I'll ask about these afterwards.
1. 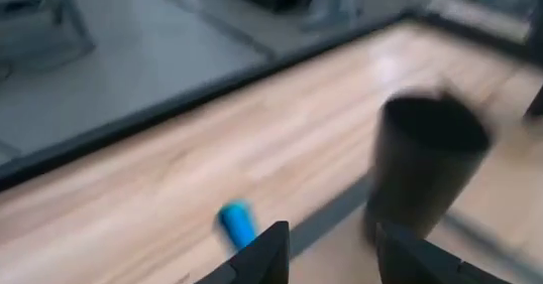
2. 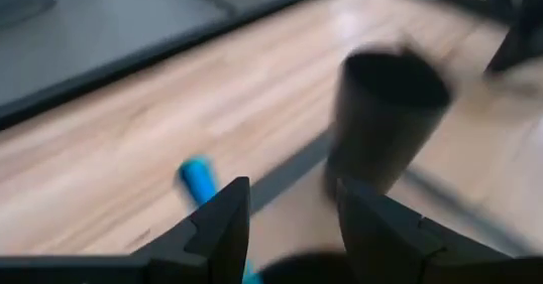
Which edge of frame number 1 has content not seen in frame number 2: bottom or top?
Top
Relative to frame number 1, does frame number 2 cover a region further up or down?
Down
